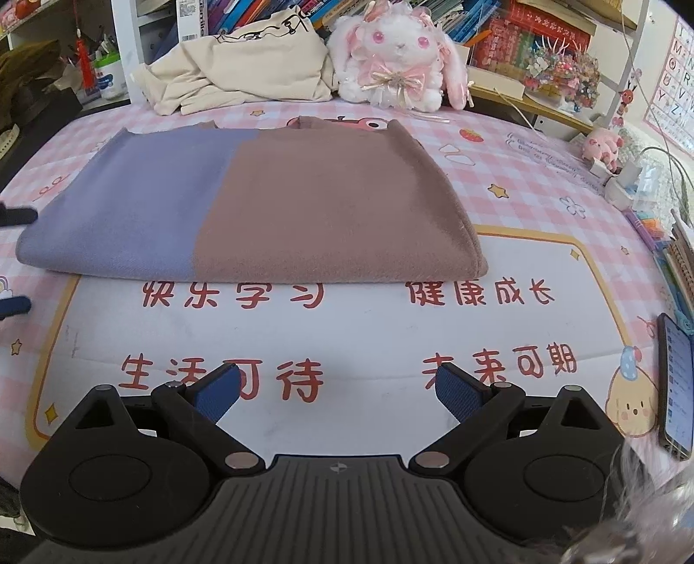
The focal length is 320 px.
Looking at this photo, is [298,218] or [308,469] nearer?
[308,469]

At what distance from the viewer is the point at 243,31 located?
1.301 ft

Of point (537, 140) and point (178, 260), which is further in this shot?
point (537, 140)

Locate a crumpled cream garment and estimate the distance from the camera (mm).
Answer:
[243, 73], 400 mm

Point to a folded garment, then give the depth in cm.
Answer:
(269,203), 24.7 cm

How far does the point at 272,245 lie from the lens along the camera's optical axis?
8.80 inches

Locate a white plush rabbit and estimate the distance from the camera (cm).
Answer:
[399,65], 36.7 cm

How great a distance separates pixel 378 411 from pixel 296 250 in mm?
120

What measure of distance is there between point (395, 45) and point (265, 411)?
0.450 m

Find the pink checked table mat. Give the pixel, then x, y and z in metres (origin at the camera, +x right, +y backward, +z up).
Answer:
(347,329), at (0.008, -0.208, -0.026)

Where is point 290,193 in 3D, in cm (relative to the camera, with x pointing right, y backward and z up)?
(-3.6, -25.3, 7.8)

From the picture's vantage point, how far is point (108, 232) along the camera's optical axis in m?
0.227

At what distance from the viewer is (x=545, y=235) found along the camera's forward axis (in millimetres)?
284

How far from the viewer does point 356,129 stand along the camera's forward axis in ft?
1.066

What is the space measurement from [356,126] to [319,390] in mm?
337

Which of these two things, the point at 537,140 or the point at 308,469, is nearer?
the point at 308,469

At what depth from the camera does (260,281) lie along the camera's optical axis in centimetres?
22.1

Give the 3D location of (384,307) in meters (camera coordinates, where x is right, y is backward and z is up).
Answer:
(0.034, -0.220, -0.012)

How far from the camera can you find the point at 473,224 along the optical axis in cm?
28.0

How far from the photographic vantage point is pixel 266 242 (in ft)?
0.737

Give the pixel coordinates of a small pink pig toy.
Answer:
(603, 145)

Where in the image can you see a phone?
(676, 382)

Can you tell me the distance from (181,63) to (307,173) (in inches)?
14.20
